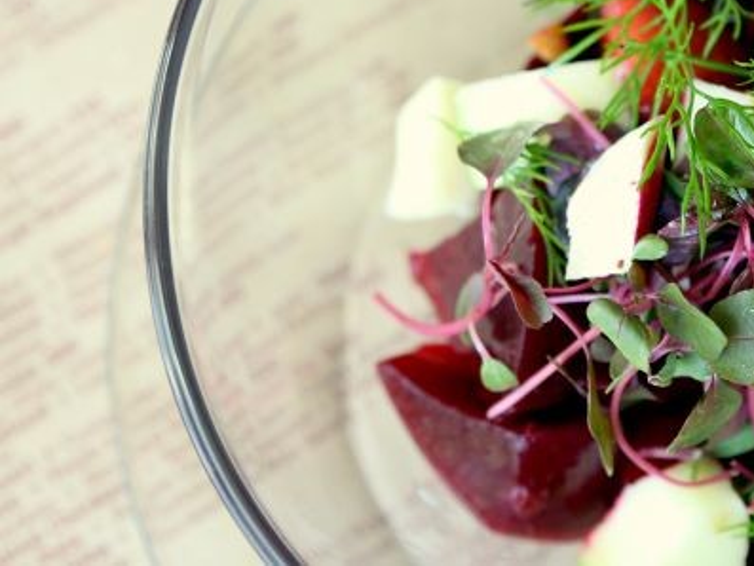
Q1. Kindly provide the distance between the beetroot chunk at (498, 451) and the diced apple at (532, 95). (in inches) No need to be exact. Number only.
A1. 2

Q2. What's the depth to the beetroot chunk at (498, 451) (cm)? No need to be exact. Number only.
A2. 28

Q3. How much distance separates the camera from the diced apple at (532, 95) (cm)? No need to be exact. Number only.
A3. 28

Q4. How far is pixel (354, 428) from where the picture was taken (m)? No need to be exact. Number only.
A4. 0.31

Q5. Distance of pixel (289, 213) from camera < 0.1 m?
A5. No

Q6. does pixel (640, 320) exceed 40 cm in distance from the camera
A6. No

